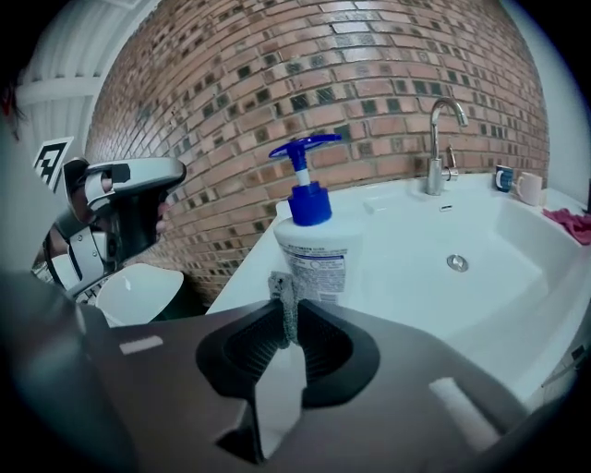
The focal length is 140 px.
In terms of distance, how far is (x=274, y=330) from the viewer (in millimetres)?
91

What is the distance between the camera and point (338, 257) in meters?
0.087

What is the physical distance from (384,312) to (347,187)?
355mm

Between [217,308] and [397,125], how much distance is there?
0.592 meters

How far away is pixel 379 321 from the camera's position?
0.067m

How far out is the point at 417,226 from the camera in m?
0.270

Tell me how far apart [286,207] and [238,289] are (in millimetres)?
319

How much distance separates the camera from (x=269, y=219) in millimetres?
521

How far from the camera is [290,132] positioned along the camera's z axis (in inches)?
14.32

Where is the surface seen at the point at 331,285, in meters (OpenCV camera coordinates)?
(0.029, 0.040, 0.101)

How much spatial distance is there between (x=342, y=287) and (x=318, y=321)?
35 mm

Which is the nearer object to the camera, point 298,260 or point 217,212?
point 298,260

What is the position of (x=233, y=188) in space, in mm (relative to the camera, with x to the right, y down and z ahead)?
(-222, -164, 485)

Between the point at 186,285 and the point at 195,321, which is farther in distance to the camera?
the point at 186,285

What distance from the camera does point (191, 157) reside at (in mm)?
447

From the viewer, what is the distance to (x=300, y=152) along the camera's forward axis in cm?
8.0

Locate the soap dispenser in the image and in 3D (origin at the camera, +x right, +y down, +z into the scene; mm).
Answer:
(314, 245), at (14, 8, 89)

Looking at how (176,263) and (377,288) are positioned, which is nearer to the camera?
(377,288)
